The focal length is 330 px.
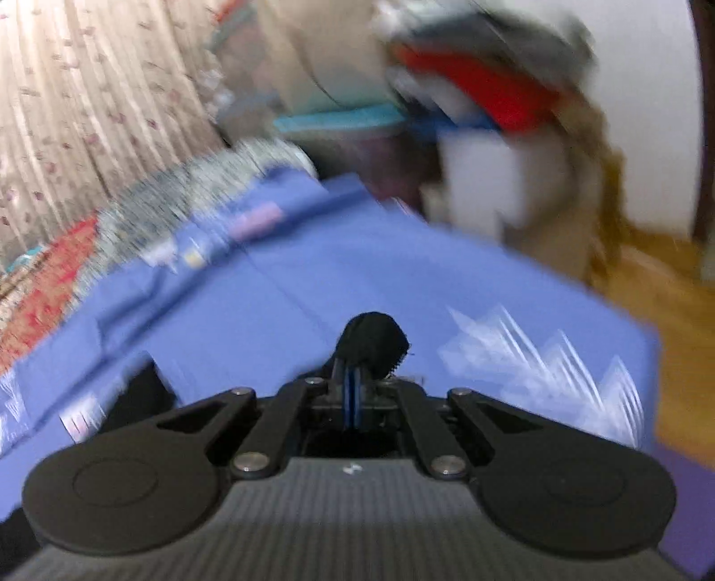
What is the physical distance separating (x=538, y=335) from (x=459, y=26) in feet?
1.076

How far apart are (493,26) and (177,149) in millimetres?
1235

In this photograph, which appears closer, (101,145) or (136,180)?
(101,145)

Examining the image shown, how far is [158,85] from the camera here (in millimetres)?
942

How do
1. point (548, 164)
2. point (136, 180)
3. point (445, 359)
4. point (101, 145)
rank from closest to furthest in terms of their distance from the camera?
point (445, 359)
point (548, 164)
point (101, 145)
point (136, 180)

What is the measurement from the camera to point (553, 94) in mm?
306

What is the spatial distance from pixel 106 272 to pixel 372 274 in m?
0.567

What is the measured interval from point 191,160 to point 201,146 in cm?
6.9

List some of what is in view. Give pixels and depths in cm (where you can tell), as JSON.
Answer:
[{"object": "wooden floor", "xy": [661, 304]}, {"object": "black pants", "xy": [373, 336]}, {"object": "sheet", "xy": [358, 269], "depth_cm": 42.3}]

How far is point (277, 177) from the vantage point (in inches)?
24.39

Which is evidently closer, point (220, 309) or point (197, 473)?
point (197, 473)

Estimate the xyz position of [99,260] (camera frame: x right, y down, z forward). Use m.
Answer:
(-0.579, -0.058, 0.611)

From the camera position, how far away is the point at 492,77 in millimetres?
309

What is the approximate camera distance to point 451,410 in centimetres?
8.2

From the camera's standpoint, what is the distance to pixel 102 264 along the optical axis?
59.6cm

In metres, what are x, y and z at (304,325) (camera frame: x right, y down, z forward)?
(-0.049, 0.044, 0.365)

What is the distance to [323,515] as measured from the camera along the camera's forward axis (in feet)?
0.142

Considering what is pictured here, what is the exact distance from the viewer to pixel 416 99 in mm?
403
